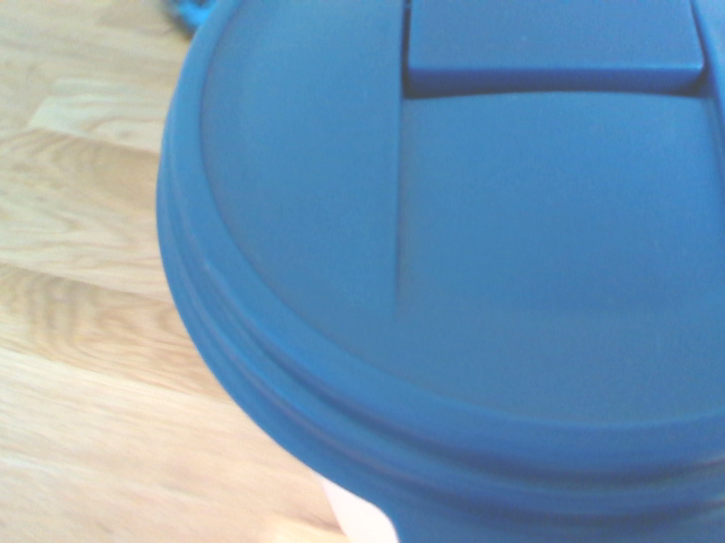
Is it the point at [151, 104] or the point at [1, 368] that's farther from the camera?
The farther one is the point at [151, 104].
Is it the point at [25, 44] or the point at [109, 311] that's farther from the camera?
The farther one is the point at [25, 44].
Is it the point at [314, 490] or the point at [160, 42] that's farther from the camera?
The farther one is the point at [160, 42].
distance camera the point at [292, 502]
(Unit: mm)
I'd say 353 millimetres.
Estimate the real-world distance between the point at [109, 311] and the point at [25, 44]. (Unit: mm)
It comes to 234 millimetres.
How far is the point at [151, 104] away from the point at [314, 490]? (Unit: mm)
The distance is about 286 millimetres.
